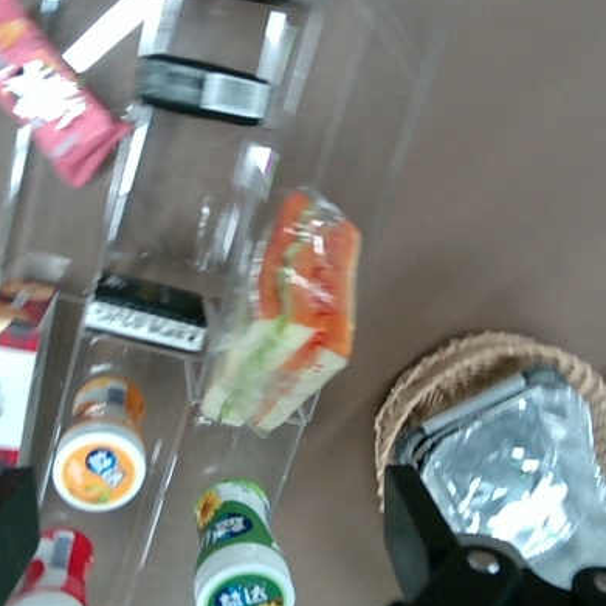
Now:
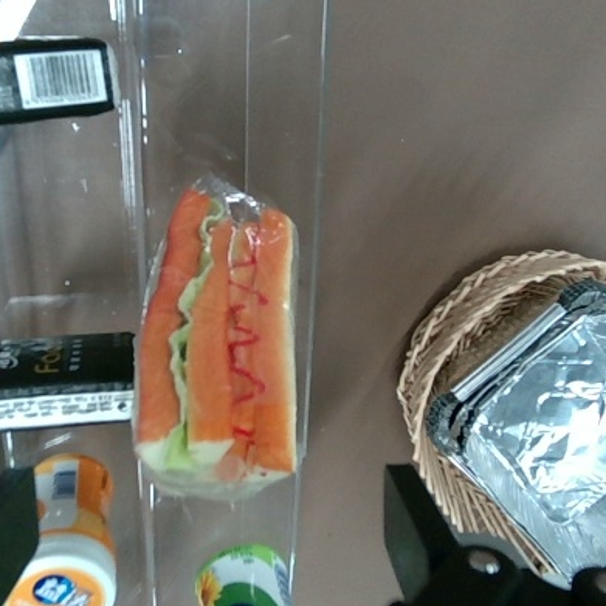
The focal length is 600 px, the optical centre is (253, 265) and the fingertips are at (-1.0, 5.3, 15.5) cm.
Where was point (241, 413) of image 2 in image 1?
[319, 321]
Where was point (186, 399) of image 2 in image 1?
[288, 303]
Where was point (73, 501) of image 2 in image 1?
[122, 408]
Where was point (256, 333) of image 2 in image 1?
[331, 284]
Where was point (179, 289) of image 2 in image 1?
[284, 246]
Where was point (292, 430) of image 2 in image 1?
[348, 337]
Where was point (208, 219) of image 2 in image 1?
[305, 212]
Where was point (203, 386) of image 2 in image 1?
[299, 299]
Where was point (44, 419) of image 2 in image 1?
[133, 331]
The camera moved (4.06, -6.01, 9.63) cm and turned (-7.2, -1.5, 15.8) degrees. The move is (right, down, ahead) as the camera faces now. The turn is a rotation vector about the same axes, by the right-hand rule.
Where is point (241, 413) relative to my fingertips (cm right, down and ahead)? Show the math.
In image 1: (319, 321)
Lens distortion: small
Without the rotation = (319, 321) rotated by (7.2, 1.5, -15.8) degrees = (337, 224)
Disparity in y = 224 - 413 = -189 px
Pixels from centre = 224 - 265 = -41 px
Depth = (focal length · move down - pixels from centre · move ahead) / disparity = (600 · (-6.01) - (-41) · 9.63) / (-189) = (-3606 - (-394.83)) / (-189) = -3211.17 / (-189) = 17.0 cm
Right of the camera = (x - centre x) · depth / focal length = (241 - 253) · 17.0 / 600 = -0.3 cm
Down from the camera = (y - centre y) · depth / focal length = (413 - 265) · 17.0 / 600 = 4.2 cm
Offset = (right, down, depth) - fingertips = (-0.3, 4.2, 17.0) - (-1.0, 5.3, 15.5) = (0.7, -1.1, 1.5) cm
Between the fingers? no
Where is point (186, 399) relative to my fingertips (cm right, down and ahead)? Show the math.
In image 1: (288, 303)
Lens distortion: small
Without the rotation = (288, 303) rotated by (7.2, 1.5, -15.8) degrees = (302, 215)
Disparity in y = 215 - 399 = -184 px
Pixels from centre = 215 - 265 = -50 px
Depth = (focal length · move down - pixels from centre · move ahead) / disparity = (600 · (-6.01) - (-50) · 9.63) / (-184) = (-3606 - (-481.5)) / (-184) = -3124.5 / (-184) = 17.0 cm
Right of the camera = (x - centre x) · depth / focal length = (186 - 253) · 17.0 / 600 = -1.9 cm
Down from the camera = (y - centre y) · depth / focal length = (399 - 265) · 17.0 / 600 = 3.8 cm
Offset = (right, down, depth) - fingertips = (-1.9, 3.8, 17.0) - (-1.0, 5.3, 15.5) = (-0.9, -1.5, 1.5) cm
Between the fingers? no
